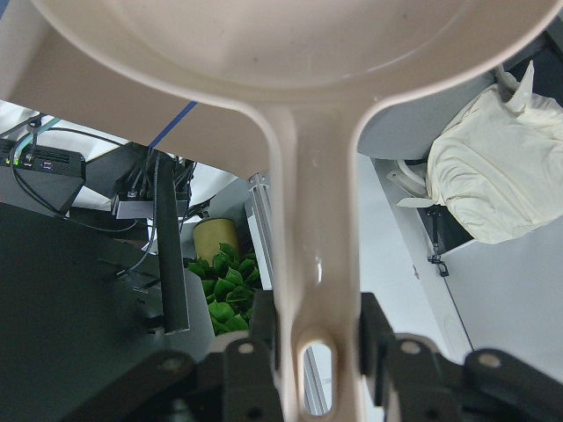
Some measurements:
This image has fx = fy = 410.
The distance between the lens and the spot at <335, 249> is 5.6 in.
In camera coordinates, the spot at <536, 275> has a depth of 58.4 in.
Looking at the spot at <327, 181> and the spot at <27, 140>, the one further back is the spot at <27, 140>.
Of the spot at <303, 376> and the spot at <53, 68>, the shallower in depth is the spot at <303, 376>.
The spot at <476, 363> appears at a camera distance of 4.0 in.
